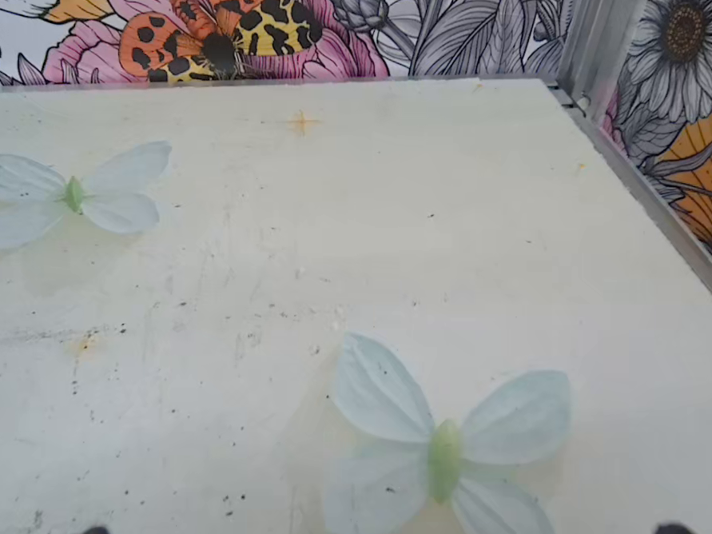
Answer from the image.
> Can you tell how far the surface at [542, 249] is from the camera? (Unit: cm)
29.2 cm
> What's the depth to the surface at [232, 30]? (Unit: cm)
41.4 cm
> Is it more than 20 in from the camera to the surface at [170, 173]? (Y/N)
N
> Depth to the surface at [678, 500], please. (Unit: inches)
8.0 in
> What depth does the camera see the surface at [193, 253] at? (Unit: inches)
11.1 in
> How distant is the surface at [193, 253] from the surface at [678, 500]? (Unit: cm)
23.8 cm
